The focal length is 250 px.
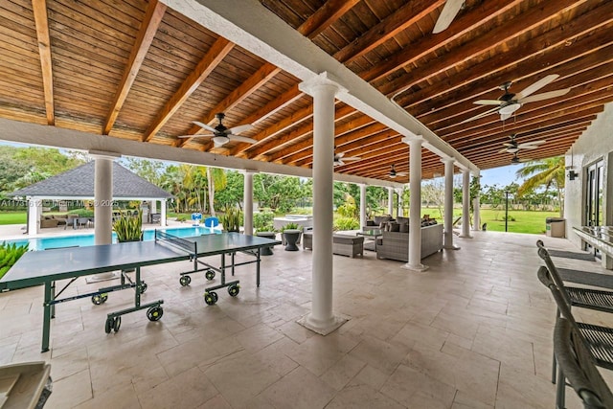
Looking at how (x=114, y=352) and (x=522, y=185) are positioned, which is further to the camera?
(x=522, y=185)

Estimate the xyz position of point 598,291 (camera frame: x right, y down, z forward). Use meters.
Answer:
(2.74, 0.82, 2.34)

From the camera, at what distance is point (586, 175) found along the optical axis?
303 inches

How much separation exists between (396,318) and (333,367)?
1323 millimetres

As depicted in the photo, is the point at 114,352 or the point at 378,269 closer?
the point at 114,352

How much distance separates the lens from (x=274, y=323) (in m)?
3.16

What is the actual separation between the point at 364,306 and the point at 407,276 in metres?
1.94

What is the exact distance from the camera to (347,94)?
3.33 m

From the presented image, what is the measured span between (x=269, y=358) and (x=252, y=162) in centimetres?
596

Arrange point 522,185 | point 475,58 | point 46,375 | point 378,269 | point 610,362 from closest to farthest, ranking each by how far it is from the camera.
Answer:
1. point 46,375
2. point 610,362
3. point 475,58
4. point 378,269
5. point 522,185

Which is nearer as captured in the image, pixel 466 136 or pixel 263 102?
pixel 263 102

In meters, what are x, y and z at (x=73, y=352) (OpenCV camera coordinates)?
(-2.41, 1.52, 2.57)

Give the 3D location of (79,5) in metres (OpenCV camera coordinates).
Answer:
(-2.24, -1.96, 2.45)

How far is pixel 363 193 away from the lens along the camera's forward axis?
42.8 feet

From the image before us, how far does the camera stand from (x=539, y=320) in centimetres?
321

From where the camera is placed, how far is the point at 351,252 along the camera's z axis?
22.3 ft

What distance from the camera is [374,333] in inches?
114

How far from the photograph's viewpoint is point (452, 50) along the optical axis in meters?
3.38

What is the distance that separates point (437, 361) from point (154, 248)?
380 centimetres

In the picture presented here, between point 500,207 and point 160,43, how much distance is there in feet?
63.2

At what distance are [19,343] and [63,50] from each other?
11.1ft

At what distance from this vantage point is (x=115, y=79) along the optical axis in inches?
144

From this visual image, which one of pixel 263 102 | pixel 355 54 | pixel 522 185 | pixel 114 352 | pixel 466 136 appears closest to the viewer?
pixel 114 352
